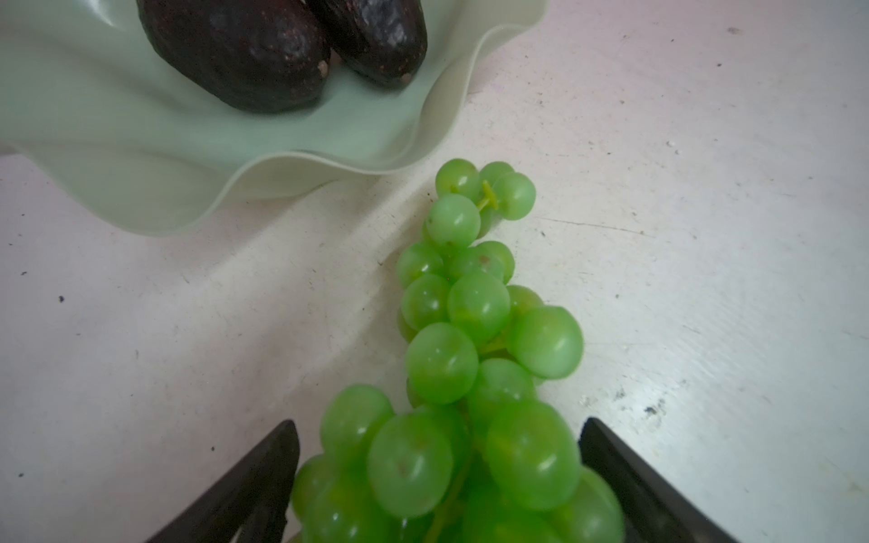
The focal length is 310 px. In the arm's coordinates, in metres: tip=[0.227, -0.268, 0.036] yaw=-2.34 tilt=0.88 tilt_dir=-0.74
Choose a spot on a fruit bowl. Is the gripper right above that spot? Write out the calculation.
Fruit bowl: pixel (146, 159)
Where the gripper would land: (434, 442)
Gap right in the picture ~ -0.100 m
Gap up in the picture ~ 0.086 m
Picture right, in the arm's axes = (cos(yaw), sin(yaw)) = (cos(-2.34), sin(-2.34)) = (-0.696, -0.718)
Picture up, in the arm's axes = (-sin(yaw), cos(yaw)) = (0.718, -0.696)
Move = gap right * picture right + gap up * picture up = -0.100 * (-0.696, -0.718) + 0.086 * (0.718, -0.696) = (0.131, 0.012) m
New position = tip + move = (0.227, -0.268) + (0.131, 0.012) = (0.358, -0.256) m
Length of the move = sqrt(0.131**2 + 0.012**2) = 0.132 m
Lined up (within 0.02 m)? 0.132 >= 0.02, so no
